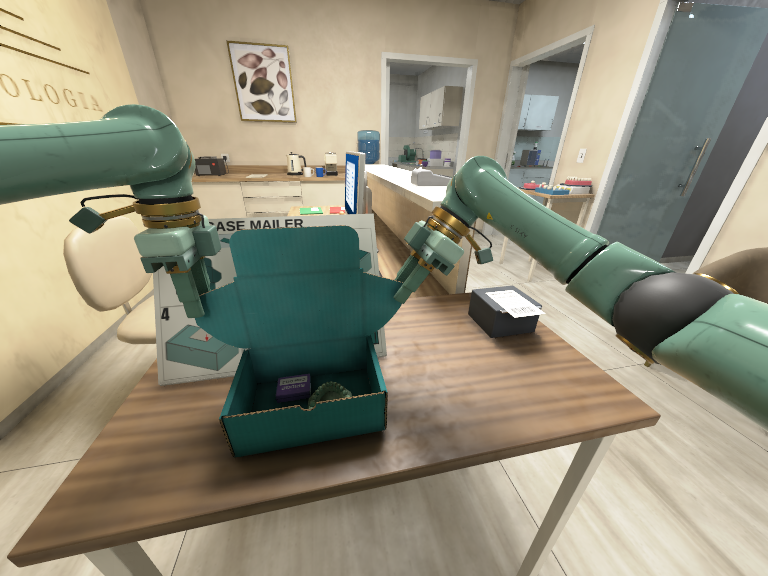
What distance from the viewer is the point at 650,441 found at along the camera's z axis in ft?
4.250

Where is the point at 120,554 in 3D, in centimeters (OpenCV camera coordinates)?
(-35.9, 36.3, 38.5)

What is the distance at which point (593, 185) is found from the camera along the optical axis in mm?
2565

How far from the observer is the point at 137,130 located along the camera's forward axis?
303 millimetres

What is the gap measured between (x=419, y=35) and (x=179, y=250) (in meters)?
4.051

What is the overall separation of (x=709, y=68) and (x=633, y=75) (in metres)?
0.533

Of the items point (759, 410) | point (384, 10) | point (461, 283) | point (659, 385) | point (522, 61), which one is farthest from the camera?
point (522, 61)

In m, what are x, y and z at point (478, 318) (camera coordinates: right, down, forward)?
(0.232, 0.075, 0.693)

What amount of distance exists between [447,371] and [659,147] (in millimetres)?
3111

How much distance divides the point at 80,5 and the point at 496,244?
14.334ft

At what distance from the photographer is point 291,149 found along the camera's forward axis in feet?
11.197

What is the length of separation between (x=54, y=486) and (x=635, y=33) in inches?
169.14

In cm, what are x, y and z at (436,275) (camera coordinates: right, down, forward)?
(19.3, -4.6, 103.8)

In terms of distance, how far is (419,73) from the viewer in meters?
6.311

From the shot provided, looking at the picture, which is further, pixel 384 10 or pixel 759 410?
pixel 384 10

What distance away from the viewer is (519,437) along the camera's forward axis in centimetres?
42.8

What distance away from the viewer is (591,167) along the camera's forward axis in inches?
101.18

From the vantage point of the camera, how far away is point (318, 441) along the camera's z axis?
1.362 feet

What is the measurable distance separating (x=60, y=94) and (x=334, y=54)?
7.975 feet

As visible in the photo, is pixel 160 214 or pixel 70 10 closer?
pixel 160 214

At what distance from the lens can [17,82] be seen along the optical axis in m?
1.457

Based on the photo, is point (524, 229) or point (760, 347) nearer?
point (760, 347)

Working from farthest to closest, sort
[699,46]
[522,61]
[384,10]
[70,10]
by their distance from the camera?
[522,61] > [384,10] > [699,46] > [70,10]
